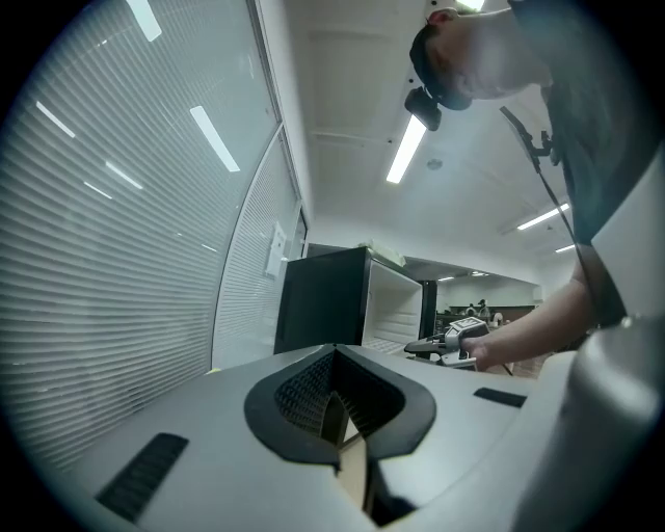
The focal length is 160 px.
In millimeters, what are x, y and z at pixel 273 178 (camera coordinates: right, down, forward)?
(-482, -762, 1164)

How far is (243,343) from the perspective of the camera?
963 mm

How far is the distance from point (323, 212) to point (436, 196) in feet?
8.334

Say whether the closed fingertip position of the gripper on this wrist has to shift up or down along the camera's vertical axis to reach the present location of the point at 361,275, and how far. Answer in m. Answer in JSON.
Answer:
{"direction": "up", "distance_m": 0.040}

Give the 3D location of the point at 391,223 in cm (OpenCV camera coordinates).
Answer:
(126.0, -96.2, 314.2)

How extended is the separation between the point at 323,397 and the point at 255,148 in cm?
119.1

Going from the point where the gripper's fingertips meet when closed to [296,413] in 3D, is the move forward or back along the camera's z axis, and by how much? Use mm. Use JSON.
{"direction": "back", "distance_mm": 45}

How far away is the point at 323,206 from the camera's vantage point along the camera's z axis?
3165 mm

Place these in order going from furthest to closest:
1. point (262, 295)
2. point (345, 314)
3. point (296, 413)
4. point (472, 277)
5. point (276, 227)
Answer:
1. point (472, 277)
2. point (276, 227)
3. point (262, 295)
4. point (345, 314)
5. point (296, 413)

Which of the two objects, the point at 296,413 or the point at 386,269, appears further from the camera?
the point at 386,269

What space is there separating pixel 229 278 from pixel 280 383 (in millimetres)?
911

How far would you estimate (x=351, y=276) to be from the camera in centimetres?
32.2

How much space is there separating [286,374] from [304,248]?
293.4cm

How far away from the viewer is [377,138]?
6.758 feet

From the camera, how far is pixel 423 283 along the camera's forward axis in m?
0.571

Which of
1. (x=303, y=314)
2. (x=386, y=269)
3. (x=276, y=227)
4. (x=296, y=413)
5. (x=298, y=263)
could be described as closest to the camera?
(x=296, y=413)

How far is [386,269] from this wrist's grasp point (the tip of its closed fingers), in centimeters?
28.9

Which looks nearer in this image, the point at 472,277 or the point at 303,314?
the point at 303,314

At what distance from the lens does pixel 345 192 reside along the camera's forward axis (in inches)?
127.26

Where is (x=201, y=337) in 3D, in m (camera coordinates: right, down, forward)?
(-0.616, 0.321, 0.584)

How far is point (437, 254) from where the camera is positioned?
3049 millimetres

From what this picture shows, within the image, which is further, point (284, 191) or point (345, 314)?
point (284, 191)

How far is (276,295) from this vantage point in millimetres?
1591

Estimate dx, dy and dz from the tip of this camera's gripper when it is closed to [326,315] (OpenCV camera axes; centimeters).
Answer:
(-1.9, 5.2, 24.0)

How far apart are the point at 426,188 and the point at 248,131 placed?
336.4 centimetres

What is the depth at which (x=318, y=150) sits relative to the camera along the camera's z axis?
7.805 ft

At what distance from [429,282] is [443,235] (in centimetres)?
343.9
